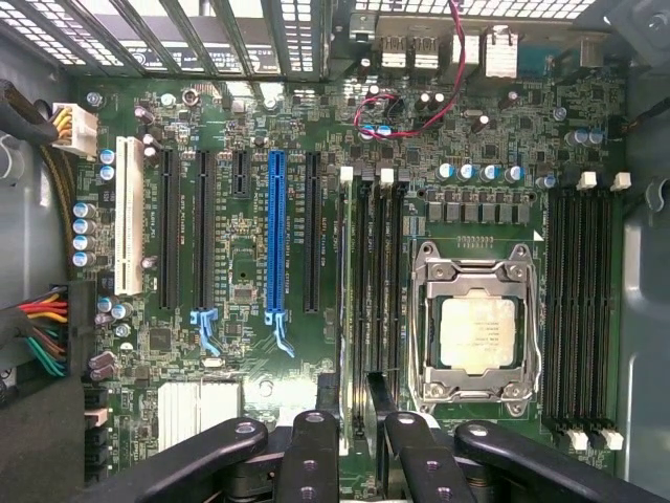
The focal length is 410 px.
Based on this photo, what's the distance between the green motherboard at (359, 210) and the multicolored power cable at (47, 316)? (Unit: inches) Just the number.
6.7
